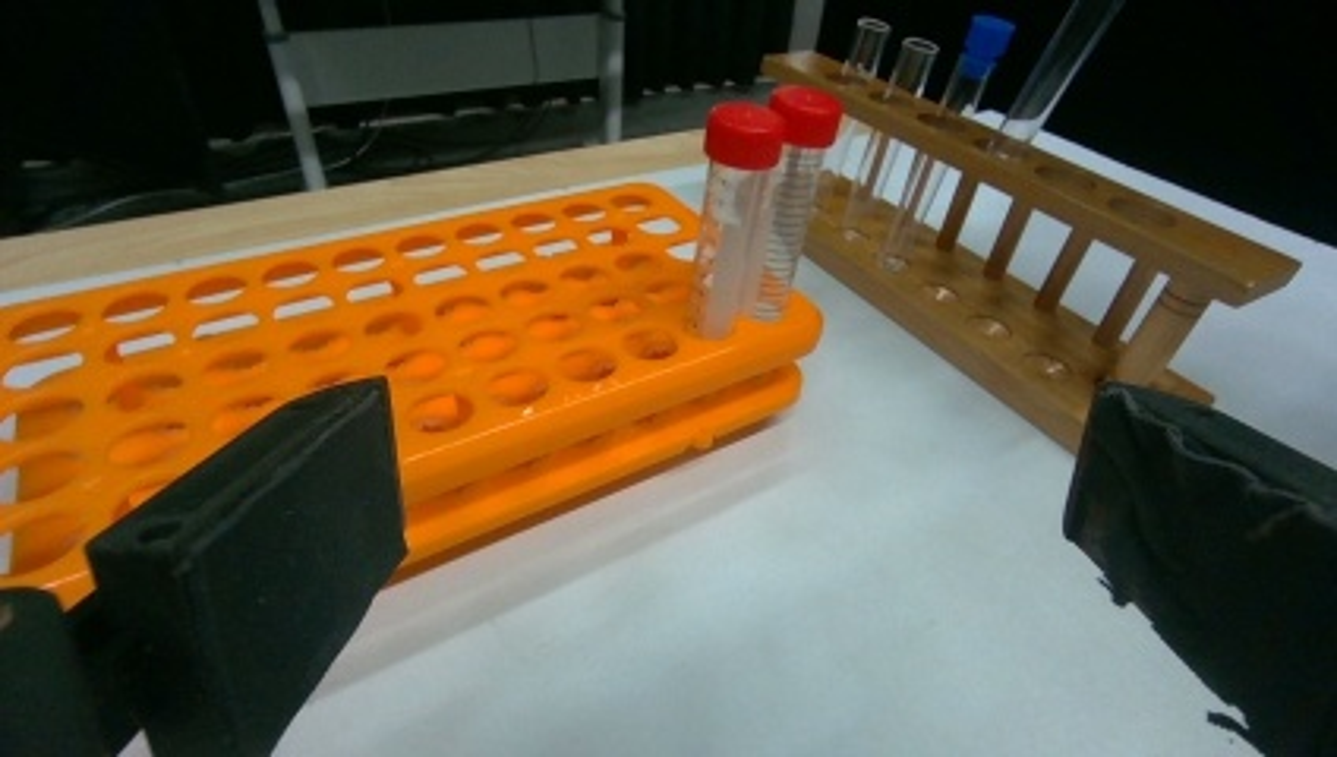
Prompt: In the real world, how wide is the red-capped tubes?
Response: 2.2 cm

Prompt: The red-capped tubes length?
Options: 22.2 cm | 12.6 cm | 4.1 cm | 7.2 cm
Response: 7.2 cm

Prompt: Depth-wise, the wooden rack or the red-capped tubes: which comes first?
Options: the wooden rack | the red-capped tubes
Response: the red-capped tubes

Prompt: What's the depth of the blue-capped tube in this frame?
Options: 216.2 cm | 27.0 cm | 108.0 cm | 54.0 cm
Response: 27.0 cm

